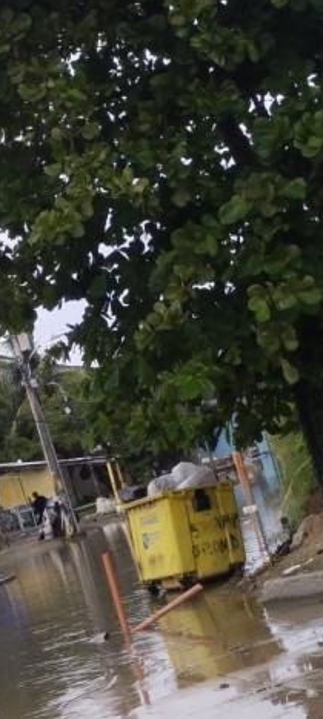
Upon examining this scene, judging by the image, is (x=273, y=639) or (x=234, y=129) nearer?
(x=273, y=639)

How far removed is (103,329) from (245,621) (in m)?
2.73

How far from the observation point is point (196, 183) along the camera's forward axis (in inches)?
350

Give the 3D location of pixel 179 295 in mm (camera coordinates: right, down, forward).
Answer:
(131, -472, 8447)

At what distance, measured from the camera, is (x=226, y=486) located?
1255 centimetres

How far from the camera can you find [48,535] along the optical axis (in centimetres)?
3719

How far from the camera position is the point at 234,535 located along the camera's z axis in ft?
40.9

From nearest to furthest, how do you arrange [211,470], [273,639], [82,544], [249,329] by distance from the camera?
1. [273,639]
2. [249,329]
3. [211,470]
4. [82,544]

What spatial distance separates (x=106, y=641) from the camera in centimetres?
1011

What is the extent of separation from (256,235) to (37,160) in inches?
82.4

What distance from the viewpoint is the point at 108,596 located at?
14.4 metres

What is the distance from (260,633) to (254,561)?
5256 millimetres

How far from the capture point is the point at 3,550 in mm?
38100

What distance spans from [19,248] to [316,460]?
135 inches

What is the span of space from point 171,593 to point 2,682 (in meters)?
3.23

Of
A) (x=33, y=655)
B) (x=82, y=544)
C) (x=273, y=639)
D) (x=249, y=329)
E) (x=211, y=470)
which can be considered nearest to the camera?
(x=273, y=639)

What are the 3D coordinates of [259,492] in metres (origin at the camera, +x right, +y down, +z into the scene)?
(2.73, 3.71, 31.48)

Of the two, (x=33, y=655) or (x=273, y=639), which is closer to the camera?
(x=273, y=639)

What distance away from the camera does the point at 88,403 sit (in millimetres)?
10204

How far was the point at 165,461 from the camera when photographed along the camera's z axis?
40.0m

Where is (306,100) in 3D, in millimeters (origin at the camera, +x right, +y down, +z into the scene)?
(1069, -1903, 8468)

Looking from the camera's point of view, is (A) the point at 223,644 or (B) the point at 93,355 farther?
(B) the point at 93,355

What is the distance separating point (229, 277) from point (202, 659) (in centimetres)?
277
